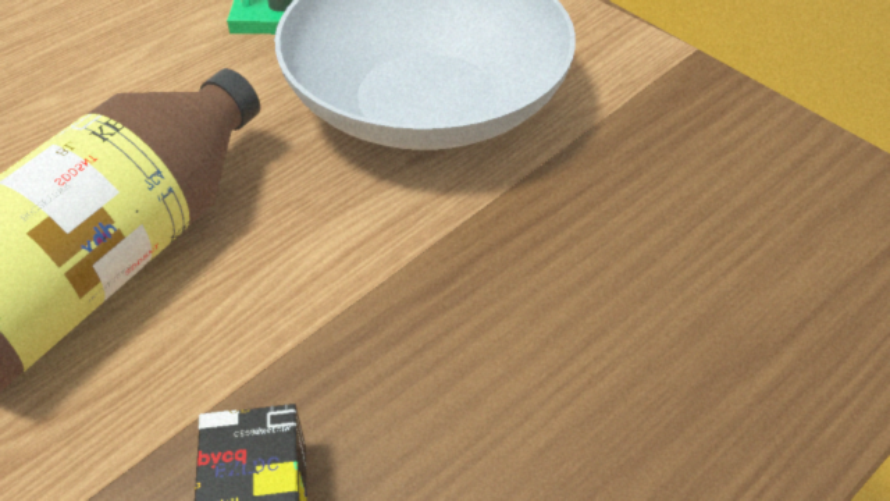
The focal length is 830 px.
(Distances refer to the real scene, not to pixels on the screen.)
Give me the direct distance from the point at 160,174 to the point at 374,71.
17.2 cm.
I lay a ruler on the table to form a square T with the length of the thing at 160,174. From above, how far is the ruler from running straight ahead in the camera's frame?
58 degrees.
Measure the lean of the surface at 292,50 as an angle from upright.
29 degrees.
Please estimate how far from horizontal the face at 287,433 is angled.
3 degrees.
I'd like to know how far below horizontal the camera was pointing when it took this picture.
48 degrees.
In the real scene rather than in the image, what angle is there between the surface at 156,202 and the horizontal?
71 degrees.
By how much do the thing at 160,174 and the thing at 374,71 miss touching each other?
1.7 cm.
